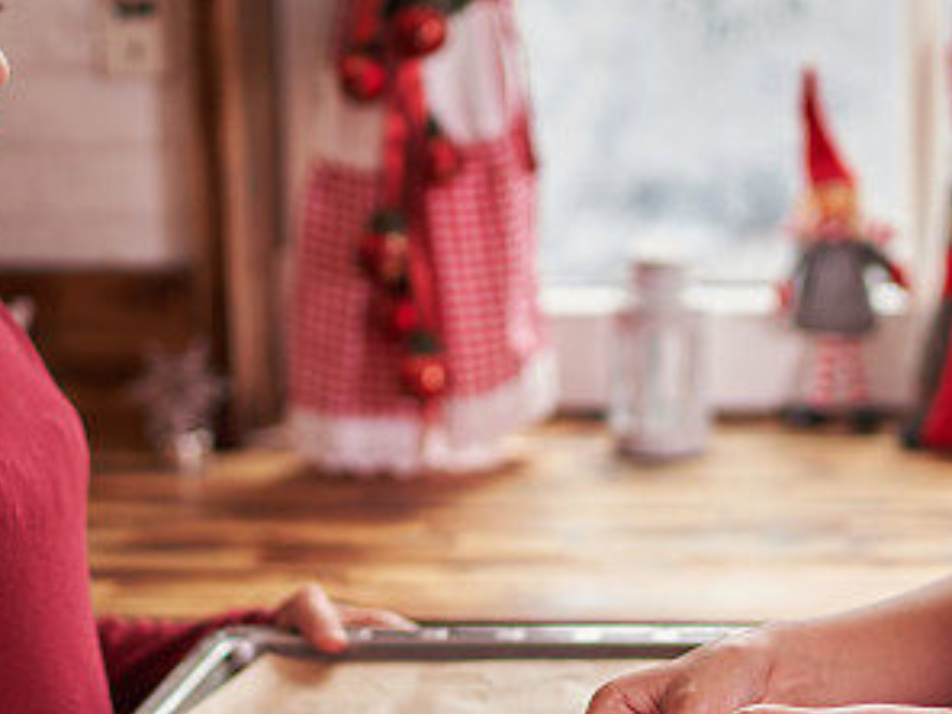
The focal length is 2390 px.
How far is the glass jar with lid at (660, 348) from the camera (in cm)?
273.4
